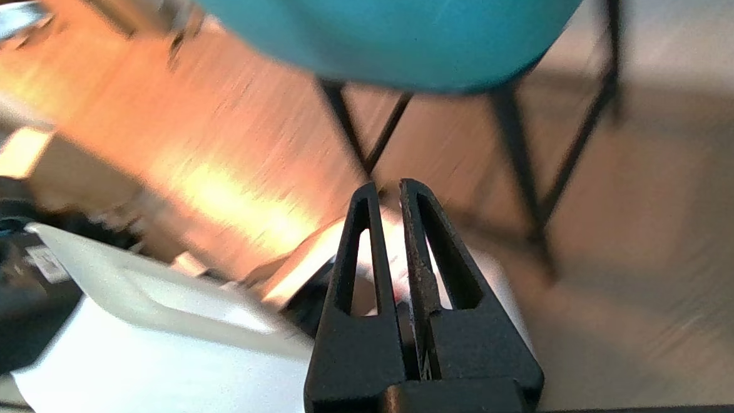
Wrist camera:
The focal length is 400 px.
camera to pixel (x=166, y=185) distance pls
Answer: 147.3 cm
Which is nearest the camera out of pixel (x=258, y=225) and pixel (x=566, y=204)?
Answer: pixel (x=566, y=204)
Tell which is farther away: pixel (x=702, y=82) or pixel (x=448, y=46).
Answer: pixel (x=702, y=82)
Camera-to-pixel (x=112, y=62) range?
Answer: 210.6 cm
I'd like to know the distance between pixel (x=448, y=46) and pixel (x=112, y=62).
Answer: 239.2 cm
Tell me the distance from the viewpoint to pixel (x=667, y=46).
Answer: 86.8 cm
I need the actual distance from pixel (x=566, y=204) to pixel (x=258, y=225), not the on-screen one.
Answer: 80.9 cm
Find the distance between pixel (x=667, y=46) and pixel (x=702, y=82).
Answer: 11.9 cm
